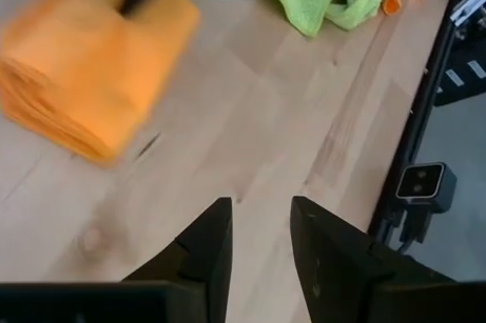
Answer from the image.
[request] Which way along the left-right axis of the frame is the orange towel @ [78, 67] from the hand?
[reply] left
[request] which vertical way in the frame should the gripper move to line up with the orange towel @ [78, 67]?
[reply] up
